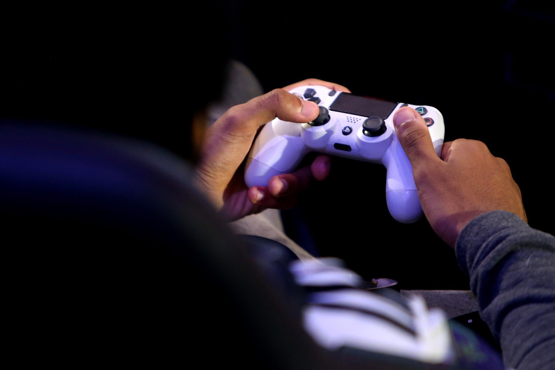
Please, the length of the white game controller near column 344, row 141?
157 mm
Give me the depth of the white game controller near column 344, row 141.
538 mm
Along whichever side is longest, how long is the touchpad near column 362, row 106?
53 mm
